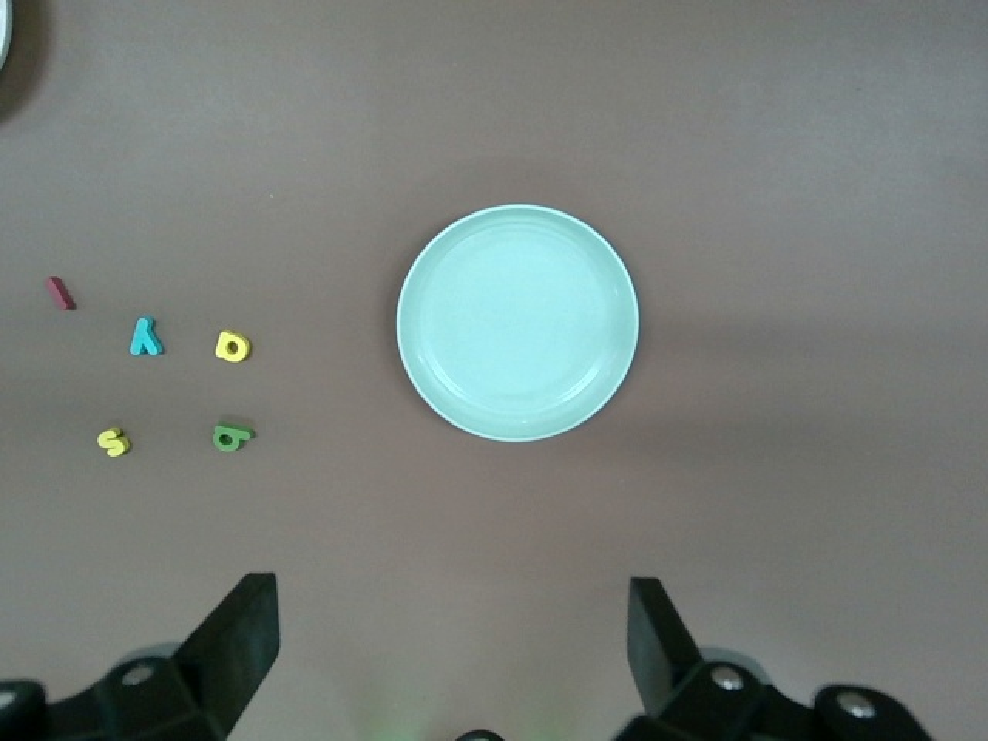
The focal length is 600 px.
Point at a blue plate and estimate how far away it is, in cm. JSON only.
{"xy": [519, 307], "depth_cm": 50.8}
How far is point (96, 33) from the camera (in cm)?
44.8
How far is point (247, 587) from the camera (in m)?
0.14
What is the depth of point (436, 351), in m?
0.52
